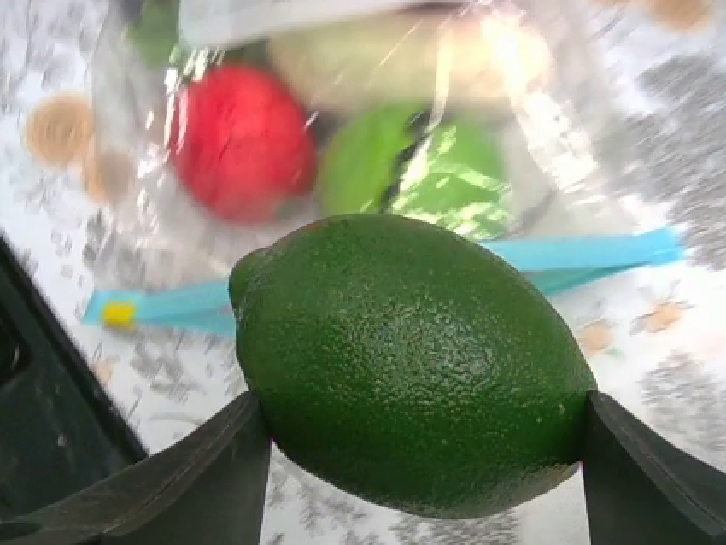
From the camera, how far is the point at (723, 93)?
32.5 centimeters
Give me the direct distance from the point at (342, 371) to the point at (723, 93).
29.4 centimeters
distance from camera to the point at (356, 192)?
27.1 centimeters
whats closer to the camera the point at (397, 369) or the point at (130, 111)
the point at (397, 369)
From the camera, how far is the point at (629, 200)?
31.7 centimeters
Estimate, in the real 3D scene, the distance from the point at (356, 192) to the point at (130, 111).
16.9 centimeters
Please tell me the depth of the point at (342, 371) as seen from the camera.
12.4 centimeters
